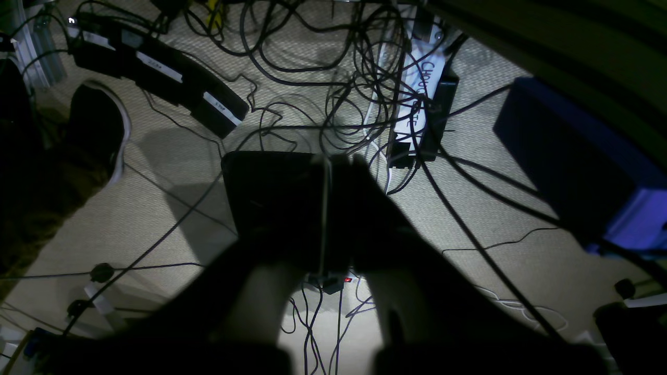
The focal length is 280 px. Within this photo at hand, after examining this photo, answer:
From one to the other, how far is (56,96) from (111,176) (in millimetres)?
218

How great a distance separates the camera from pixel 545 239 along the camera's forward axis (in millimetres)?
894

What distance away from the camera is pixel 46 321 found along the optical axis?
4.323 ft

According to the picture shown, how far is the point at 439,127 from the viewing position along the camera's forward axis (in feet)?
2.114

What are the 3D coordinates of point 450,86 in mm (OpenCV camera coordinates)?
(231, -217, 586)

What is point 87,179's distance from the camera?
2.097 feet

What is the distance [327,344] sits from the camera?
1.208 meters

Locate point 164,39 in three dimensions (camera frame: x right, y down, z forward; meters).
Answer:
(-0.366, -0.318, 0.590)

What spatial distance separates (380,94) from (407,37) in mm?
125

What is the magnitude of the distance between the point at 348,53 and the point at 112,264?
114.9 centimetres

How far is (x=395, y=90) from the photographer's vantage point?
2.006 ft

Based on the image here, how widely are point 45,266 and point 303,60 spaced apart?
53.14 inches

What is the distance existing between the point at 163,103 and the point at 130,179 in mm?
284

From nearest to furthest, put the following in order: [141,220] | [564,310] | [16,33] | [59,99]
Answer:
[16,33]
[59,99]
[141,220]
[564,310]

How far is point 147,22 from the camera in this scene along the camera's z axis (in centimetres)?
56.2

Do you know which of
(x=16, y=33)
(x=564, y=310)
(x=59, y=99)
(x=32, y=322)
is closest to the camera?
(x=16, y=33)

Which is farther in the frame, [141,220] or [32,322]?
[32,322]

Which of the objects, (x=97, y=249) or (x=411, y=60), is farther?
(x=97, y=249)

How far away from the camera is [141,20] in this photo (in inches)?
22.04

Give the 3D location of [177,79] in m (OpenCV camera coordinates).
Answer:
(-0.346, -0.237, 0.603)

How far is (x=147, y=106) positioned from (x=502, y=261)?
3.755 feet

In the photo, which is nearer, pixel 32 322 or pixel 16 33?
pixel 16 33

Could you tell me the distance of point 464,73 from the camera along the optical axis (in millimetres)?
601
